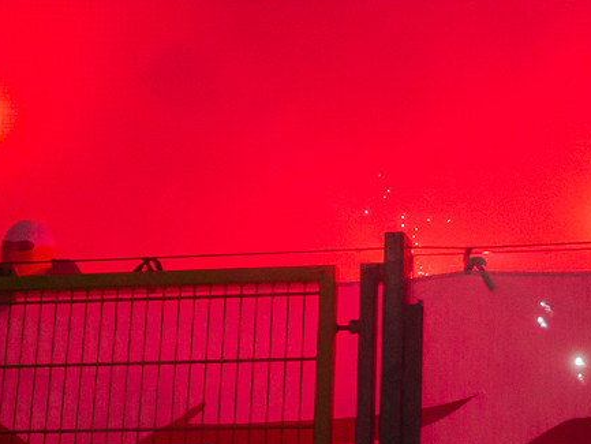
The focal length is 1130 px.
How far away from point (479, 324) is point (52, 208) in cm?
437

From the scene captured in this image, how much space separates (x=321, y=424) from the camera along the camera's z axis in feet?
9.63

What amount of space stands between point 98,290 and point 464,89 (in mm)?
3586

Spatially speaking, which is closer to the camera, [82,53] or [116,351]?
[116,351]

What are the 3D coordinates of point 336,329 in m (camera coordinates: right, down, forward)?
(0.11, 0.28, 3.01)

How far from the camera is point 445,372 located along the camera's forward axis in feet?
9.62

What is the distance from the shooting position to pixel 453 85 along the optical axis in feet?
20.9

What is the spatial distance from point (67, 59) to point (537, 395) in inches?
187

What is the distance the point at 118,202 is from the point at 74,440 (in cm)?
373

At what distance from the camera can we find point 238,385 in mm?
3098

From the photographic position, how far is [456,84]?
6379 millimetres

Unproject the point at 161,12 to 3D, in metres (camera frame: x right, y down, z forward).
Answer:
(-0.80, -1.26, 6.88)

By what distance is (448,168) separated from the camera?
20.9 ft

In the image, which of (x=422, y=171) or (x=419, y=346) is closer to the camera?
(x=419, y=346)

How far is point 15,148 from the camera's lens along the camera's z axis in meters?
6.88

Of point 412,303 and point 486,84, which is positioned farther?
point 486,84

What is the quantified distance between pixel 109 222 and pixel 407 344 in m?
4.10

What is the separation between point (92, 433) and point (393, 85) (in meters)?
3.76

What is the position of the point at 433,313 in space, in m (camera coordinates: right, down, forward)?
(0.36, 0.24, 2.98)

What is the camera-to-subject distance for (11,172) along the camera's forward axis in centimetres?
687

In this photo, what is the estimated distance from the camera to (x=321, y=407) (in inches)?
116
